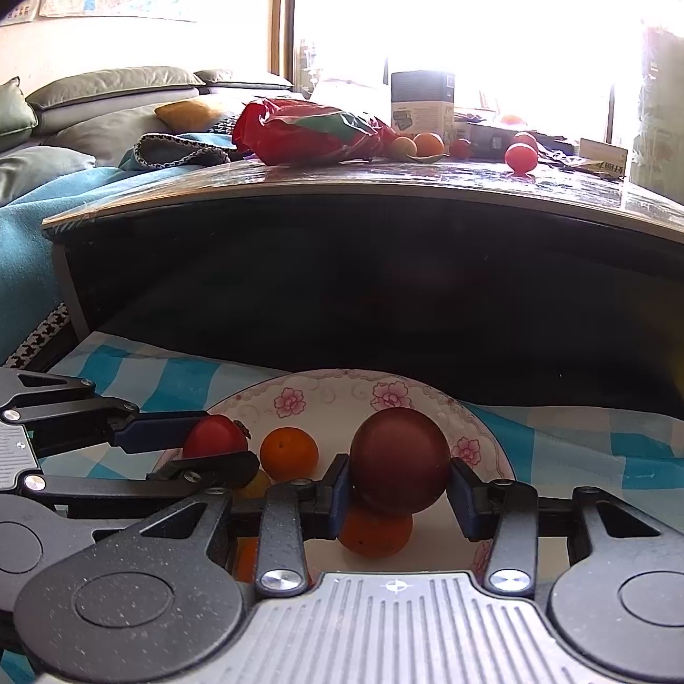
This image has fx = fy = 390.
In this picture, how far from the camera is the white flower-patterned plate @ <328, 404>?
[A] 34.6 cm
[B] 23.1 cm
B
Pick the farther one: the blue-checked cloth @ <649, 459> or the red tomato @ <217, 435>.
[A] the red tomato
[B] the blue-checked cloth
B
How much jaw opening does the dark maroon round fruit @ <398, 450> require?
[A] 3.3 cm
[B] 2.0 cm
A
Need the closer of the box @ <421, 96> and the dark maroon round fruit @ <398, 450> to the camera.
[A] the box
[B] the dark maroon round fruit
B
